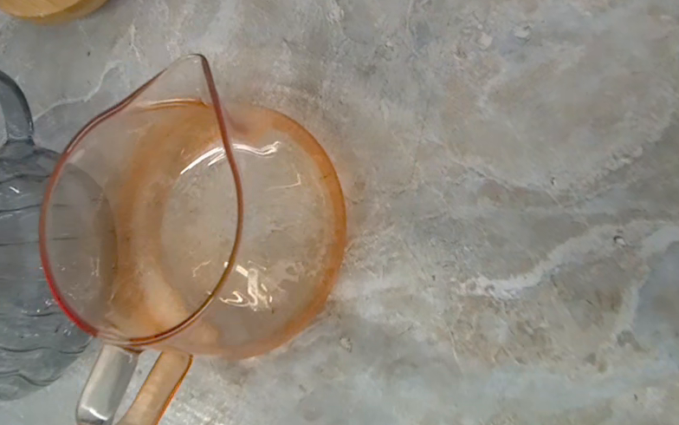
viewer distance to the surface at [513, 276]:
0.246 meters
nearer item, the surface at [674, 238] vs the surface at [158, 293]:
the surface at [674, 238]
depth of the surface at [215, 72]:
0.290 meters
estimated 3D distance, the surface at [219, 339] to the surface at [317, 29]:
0.142 meters
